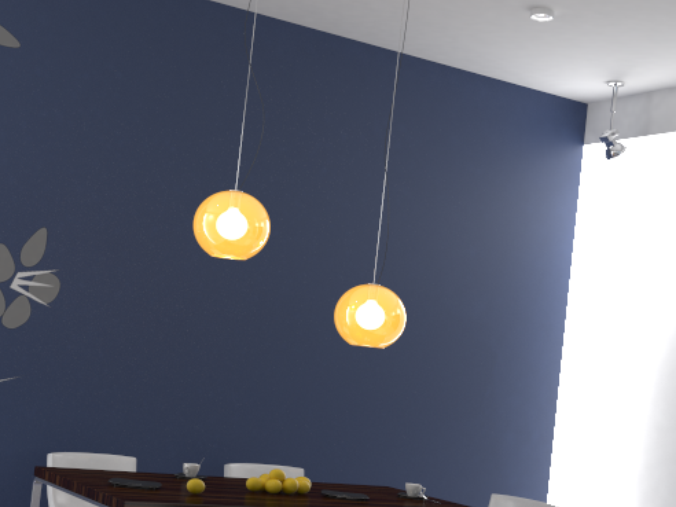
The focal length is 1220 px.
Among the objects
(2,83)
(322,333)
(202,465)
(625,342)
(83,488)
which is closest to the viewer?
(83,488)

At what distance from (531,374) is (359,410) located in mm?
1448

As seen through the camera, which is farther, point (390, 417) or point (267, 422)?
point (390, 417)

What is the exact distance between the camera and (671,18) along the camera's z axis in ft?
22.4

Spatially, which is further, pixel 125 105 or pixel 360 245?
pixel 360 245

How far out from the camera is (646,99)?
8434mm

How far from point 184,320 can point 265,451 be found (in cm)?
98

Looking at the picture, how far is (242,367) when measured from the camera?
7.37 metres

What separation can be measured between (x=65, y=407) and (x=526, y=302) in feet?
11.2

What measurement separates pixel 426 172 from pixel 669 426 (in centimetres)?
235

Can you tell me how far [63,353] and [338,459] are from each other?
1962 millimetres

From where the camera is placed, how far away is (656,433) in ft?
27.2

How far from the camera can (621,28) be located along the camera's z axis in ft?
23.2

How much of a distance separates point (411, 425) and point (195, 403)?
1587mm

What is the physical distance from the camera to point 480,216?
27.5 feet

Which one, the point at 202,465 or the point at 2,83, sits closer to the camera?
the point at 2,83

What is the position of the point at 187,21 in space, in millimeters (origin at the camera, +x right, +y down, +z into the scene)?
(-889, -1363, 7241)

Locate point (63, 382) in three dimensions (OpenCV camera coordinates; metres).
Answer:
(-1.54, 0.73, 6.77)

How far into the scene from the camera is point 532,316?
8600 mm

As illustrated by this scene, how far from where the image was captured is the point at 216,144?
7.32 meters

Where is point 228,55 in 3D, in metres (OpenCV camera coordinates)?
(-0.66, -1.18, 7.38)

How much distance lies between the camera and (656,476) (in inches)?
324

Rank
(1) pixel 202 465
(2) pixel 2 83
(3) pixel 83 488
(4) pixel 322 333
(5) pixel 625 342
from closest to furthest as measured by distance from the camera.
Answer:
(3) pixel 83 488 < (2) pixel 2 83 < (1) pixel 202 465 < (4) pixel 322 333 < (5) pixel 625 342
